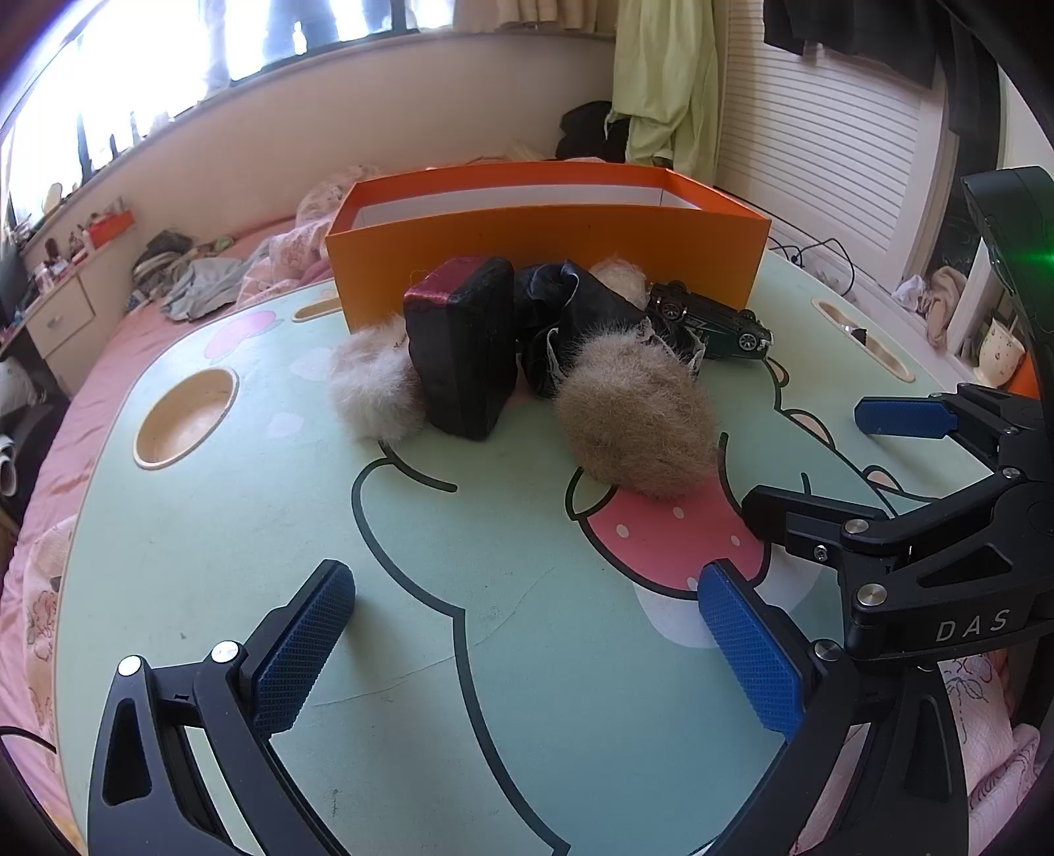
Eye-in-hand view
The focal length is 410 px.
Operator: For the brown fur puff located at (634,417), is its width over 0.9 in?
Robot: yes
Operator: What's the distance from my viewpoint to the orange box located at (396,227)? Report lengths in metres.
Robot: About 0.142 m from the camera.
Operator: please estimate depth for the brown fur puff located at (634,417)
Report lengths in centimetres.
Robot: I'd estimate 11.1 cm.
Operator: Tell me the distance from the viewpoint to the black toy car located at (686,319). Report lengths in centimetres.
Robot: 17.6 cm from the camera.
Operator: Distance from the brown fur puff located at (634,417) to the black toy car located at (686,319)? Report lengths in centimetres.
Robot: Roughly 9.4 cm in a straight line.
